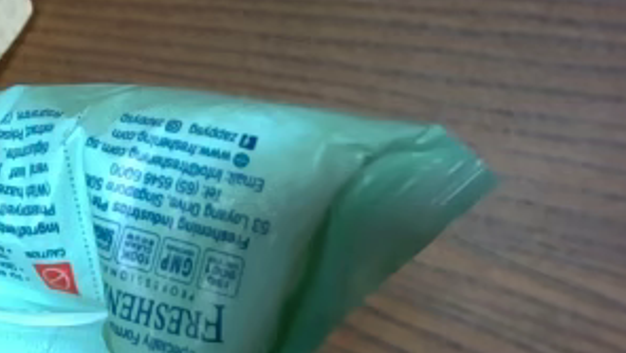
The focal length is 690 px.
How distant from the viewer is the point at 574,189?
0.259 meters

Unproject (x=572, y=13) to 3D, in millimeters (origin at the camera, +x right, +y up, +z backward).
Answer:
(89, 57, -269)

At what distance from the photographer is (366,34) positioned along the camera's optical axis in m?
0.276

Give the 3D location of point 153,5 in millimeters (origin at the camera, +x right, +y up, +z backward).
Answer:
(-68, 73, -287)

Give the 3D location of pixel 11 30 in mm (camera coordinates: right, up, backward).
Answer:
(-132, 65, -285)

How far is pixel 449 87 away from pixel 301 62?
0.183 feet

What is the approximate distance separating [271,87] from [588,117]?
0.368 ft

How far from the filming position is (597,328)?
25.1cm

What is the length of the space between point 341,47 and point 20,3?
5.61 inches

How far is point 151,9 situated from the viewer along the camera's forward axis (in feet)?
0.942

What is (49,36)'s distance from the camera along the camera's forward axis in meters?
0.290

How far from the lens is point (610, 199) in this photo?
25.8cm

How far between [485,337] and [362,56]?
0.112 metres

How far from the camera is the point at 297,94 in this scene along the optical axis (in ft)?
0.902

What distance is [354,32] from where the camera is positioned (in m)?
0.276

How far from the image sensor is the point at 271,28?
0.280 meters

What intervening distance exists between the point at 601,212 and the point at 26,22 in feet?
0.780
